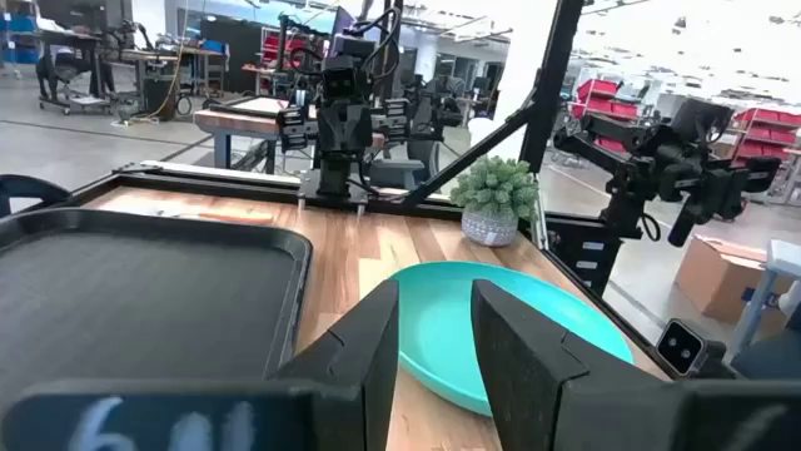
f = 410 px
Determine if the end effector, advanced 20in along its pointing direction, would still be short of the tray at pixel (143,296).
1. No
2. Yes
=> 1
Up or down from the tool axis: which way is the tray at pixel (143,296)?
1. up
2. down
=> 2
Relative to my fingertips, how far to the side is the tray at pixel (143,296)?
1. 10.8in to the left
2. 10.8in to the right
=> 1
